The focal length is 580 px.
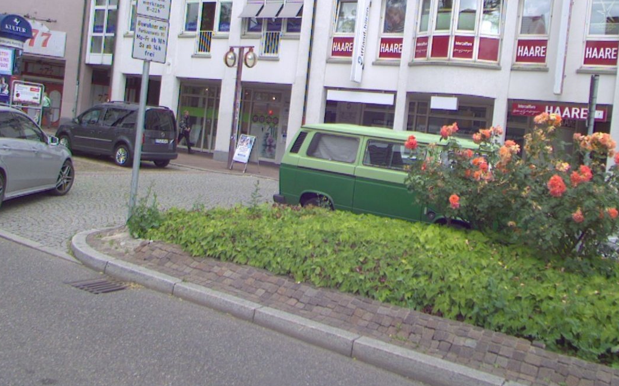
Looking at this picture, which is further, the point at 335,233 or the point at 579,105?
the point at 579,105

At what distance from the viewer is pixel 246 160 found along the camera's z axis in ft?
62.0

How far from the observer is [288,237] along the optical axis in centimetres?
616

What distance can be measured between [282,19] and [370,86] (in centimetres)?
427

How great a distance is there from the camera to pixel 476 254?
227 inches

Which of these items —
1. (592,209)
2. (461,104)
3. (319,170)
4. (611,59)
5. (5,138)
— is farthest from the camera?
(461,104)

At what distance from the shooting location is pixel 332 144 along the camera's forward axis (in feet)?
33.3

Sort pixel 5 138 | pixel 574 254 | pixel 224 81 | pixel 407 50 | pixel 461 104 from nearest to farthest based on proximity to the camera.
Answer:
1. pixel 574 254
2. pixel 5 138
3. pixel 407 50
4. pixel 461 104
5. pixel 224 81

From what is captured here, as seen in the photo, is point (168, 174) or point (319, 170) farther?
point (168, 174)

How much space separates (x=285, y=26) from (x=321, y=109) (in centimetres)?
346

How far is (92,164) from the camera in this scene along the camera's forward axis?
55.6ft

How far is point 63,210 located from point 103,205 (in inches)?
39.1

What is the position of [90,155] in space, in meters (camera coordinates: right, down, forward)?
(-7.32, -1.23, 19.60)

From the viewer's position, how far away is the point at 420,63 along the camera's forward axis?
17442 millimetres

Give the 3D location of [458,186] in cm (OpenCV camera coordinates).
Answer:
(169, -7, 654)

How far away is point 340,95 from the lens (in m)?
19.5

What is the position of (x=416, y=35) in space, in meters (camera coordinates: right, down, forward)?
(3.40, -4.80, 17.99)

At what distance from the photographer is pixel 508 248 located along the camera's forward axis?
6.22 metres

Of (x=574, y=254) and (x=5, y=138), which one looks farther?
(x=5, y=138)

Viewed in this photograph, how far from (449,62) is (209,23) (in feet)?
40.4

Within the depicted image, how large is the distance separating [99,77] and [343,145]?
2494 cm

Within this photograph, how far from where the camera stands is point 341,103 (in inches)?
879

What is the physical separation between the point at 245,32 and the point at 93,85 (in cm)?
1292
